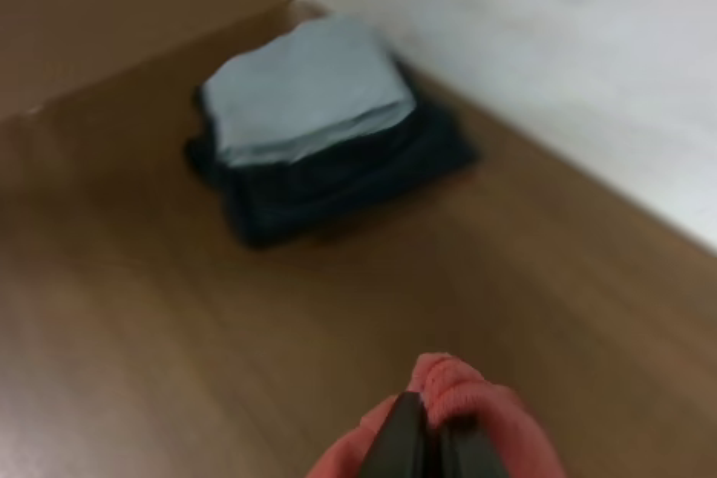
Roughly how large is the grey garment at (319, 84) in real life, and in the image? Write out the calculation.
True size ≈ 20.0 cm
Endpoints: (214, 122), (389, 60)
Size in the image = √((389 − 214)² + (122 − 60)²) = 186 px
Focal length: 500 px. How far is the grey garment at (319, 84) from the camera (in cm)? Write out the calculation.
Depth = focal length × true size ÷ size in the image = 500 × 20.0 ÷ 186 = 53.8 cm
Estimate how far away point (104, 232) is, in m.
0.515
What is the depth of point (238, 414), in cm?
39.1
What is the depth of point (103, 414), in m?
0.393
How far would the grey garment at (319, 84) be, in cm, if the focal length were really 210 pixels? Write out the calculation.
Depth = focal length × true size ÷ size in the image = 210 × 20.0 ÷ 186 = 22.6 cm
